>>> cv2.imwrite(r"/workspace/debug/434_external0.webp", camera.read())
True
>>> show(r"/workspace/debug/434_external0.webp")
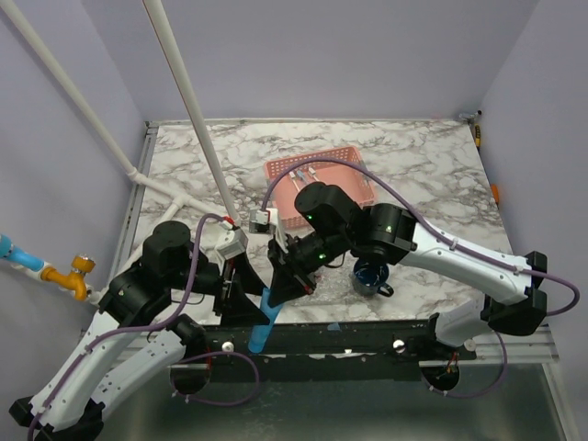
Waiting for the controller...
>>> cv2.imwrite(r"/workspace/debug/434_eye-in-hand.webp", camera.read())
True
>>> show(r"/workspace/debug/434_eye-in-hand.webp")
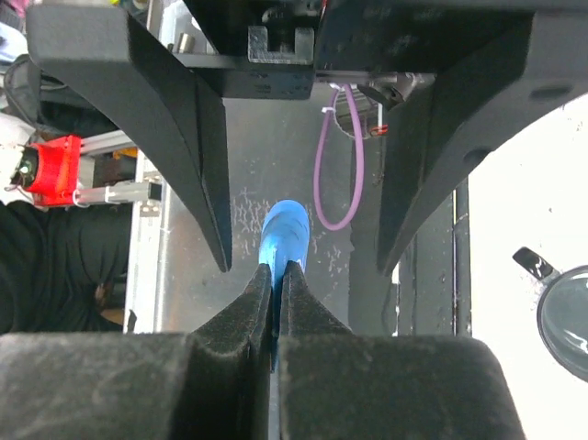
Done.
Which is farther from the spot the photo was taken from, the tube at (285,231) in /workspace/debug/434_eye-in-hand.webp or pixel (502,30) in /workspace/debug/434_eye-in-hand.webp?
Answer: The tube at (285,231) in /workspace/debug/434_eye-in-hand.webp.
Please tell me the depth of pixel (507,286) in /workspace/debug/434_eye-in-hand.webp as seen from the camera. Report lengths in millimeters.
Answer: About 367 millimetres.
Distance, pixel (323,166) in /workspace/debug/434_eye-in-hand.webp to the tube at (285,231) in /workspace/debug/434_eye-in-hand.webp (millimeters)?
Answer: About 343 millimetres.
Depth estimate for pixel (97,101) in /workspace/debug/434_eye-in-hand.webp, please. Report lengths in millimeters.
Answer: About 85 millimetres.
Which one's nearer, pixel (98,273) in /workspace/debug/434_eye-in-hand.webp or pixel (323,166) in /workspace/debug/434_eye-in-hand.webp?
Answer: Pixel (323,166) in /workspace/debug/434_eye-in-hand.webp.
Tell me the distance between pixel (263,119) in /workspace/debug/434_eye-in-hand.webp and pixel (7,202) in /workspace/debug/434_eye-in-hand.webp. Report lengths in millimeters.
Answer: About 759 millimetres.
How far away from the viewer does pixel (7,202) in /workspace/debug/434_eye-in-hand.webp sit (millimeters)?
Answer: About 892 millimetres.
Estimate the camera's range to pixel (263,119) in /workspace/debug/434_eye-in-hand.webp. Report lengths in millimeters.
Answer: About 559 millimetres.
